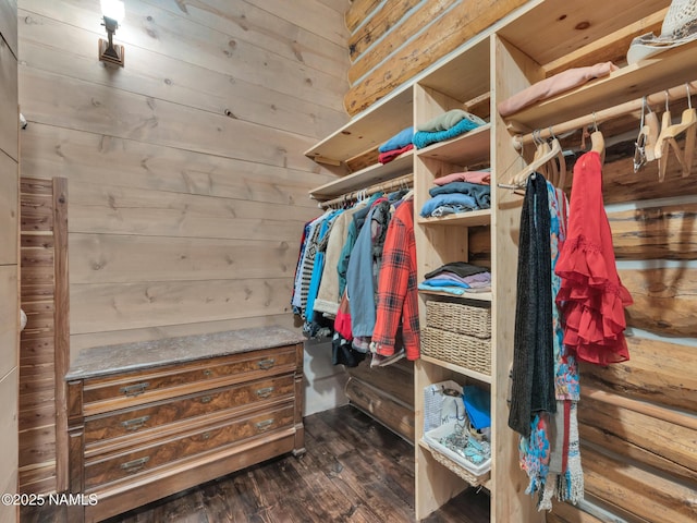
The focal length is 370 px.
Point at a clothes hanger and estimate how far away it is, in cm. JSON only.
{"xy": [672, 144], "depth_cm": 99.3}
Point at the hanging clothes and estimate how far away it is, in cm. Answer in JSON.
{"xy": [533, 313], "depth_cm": 112.7}
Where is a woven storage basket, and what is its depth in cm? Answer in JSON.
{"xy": [457, 349], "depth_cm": 139.4}
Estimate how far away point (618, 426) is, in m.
1.257
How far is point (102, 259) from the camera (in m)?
1.743
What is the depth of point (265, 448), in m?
1.796
